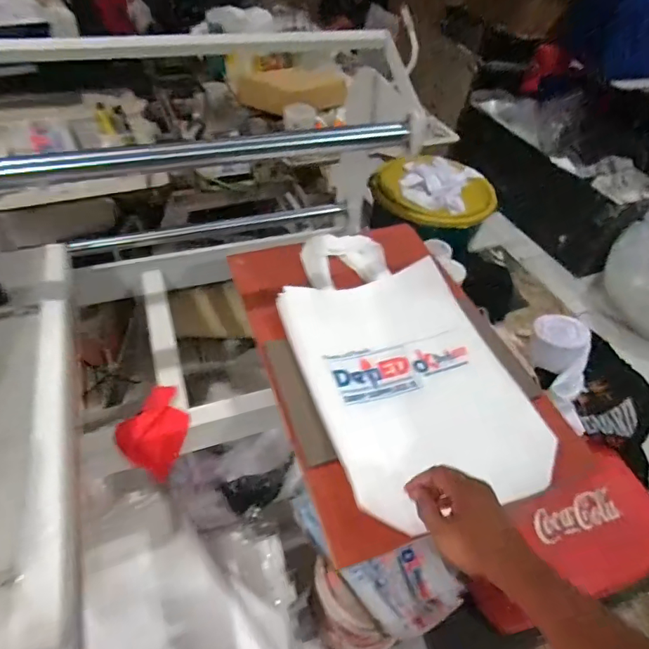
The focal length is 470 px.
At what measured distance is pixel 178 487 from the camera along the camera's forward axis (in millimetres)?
1150

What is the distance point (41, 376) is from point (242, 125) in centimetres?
101.9

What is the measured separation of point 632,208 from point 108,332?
227.5 centimetres

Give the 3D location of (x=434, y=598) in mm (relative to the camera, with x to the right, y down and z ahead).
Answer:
(200, 498, 859)

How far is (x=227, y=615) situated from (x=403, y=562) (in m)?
0.353

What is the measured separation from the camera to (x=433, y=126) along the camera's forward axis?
4.923ft

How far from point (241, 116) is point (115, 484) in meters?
1.160

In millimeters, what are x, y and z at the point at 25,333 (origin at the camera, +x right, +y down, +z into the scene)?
(-425, 12, 670)

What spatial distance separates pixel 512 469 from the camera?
0.615 metres

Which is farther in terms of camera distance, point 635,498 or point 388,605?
point 635,498

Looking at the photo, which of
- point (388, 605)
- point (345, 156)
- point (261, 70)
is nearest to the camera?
point (388, 605)

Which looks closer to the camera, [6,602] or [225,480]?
[6,602]

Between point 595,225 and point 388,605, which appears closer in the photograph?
point 388,605

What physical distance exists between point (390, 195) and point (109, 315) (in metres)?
1.041

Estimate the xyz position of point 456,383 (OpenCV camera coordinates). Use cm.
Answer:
(20.3, 9.1, 72.5)

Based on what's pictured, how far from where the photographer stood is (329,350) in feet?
2.531

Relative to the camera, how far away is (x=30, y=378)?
23.86 inches

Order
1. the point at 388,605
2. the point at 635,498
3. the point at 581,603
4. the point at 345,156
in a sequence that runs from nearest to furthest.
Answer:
the point at 581,603 < the point at 388,605 < the point at 345,156 < the point at 635,498

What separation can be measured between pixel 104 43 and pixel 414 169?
1.083 meters

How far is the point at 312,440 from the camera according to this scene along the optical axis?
26.04 inches

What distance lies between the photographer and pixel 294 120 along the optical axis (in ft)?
4.219

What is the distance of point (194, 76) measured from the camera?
5.165 ft

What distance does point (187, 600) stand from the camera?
75.2cm
